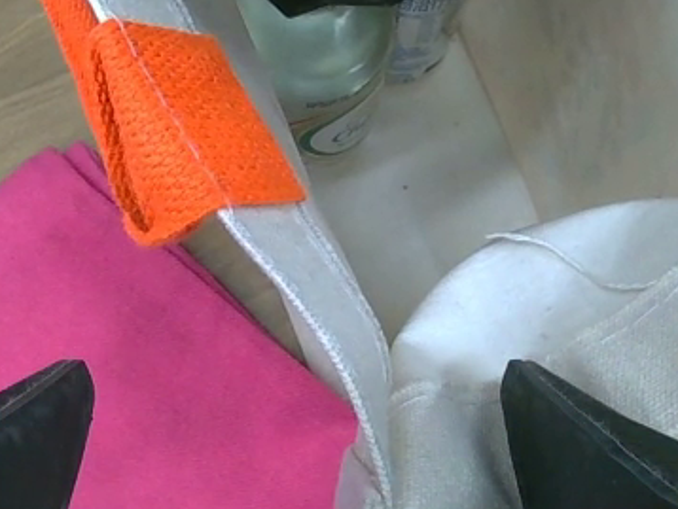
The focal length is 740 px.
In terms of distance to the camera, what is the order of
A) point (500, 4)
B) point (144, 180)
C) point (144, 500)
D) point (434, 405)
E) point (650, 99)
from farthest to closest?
point (500, 4) → point (144, 500) → point (650, 99) → point (434, 405) → point (144, 180)

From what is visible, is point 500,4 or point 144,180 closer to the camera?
point 144,180

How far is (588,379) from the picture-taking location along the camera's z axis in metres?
0.140

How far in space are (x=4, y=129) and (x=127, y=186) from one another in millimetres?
281

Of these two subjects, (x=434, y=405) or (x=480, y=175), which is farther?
(x=480, y=175)

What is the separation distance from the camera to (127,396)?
0.324 meters

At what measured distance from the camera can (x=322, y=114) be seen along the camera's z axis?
290 mm

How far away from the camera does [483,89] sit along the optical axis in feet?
1.253

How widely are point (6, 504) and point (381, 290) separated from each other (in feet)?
0.857

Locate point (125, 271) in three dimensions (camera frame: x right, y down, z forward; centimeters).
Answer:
(-9.6, 0.8, 33.3)

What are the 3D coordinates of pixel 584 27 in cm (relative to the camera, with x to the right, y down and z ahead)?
(9.2, -8.5, 28.3)

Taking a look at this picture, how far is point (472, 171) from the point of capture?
1.225ft

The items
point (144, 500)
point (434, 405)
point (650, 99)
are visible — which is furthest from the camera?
point (144, 500)

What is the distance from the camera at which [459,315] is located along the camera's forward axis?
0.163 metres

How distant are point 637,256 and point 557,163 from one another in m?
0.190

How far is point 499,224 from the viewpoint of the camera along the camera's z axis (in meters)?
0.368

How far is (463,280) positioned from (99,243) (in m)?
0.215

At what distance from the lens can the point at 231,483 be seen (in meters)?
0.320

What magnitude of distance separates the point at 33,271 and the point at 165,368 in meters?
0.073

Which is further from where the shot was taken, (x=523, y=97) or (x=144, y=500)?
(x=523, y=97)

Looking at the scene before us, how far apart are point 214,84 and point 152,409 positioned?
0.728 ft

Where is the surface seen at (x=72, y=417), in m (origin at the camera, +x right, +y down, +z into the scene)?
(-0.050, 0.031, 0.138)

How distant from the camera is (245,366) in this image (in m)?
0.331
